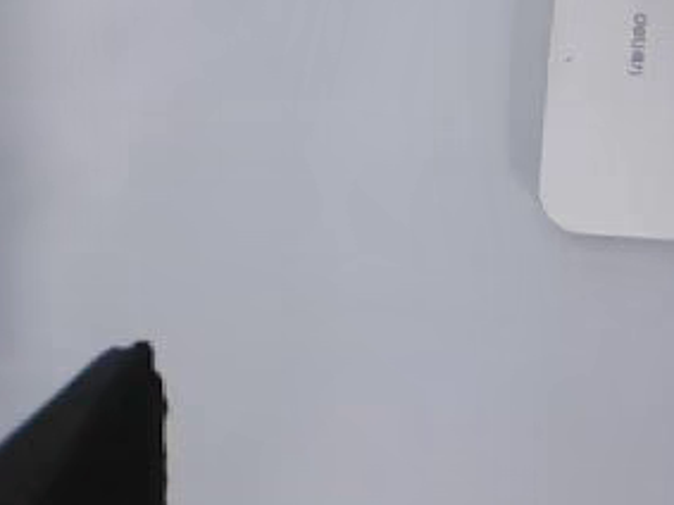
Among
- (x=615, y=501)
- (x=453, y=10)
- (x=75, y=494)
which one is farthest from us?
(x=453, y=10)

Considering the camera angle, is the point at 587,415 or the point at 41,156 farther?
the point at 41,156

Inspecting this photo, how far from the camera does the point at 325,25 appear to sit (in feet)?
1.504

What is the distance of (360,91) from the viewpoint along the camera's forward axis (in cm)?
44.9

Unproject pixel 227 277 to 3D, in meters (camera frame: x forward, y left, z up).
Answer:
(0.448, 0.041, -0.009)

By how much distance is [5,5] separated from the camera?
496 mm

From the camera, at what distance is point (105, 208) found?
465 mm

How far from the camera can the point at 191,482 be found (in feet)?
1.431

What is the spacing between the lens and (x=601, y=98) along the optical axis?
0.391m

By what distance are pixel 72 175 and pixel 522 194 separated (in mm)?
179

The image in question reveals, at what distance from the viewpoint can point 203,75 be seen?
0.467 m

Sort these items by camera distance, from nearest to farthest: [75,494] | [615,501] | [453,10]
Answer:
[75,494] → [615,501] → [453,10]

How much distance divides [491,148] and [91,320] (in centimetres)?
16.5

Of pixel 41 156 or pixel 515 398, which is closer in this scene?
pixel 515 398

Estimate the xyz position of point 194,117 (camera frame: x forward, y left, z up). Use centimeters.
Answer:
(46.4, 5.6, 5.3)

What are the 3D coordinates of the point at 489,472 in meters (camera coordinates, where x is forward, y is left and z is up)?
(0.411, -0.053, -0.077)

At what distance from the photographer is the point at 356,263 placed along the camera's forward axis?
43.6cm

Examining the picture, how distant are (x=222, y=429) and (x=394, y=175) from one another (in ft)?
0.369

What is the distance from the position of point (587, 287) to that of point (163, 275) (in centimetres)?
16.0

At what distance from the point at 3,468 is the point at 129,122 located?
0.386m

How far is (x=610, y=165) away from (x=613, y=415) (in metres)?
0.087

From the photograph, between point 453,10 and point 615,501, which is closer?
point 615,501

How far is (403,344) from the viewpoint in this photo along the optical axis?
1.398 ft
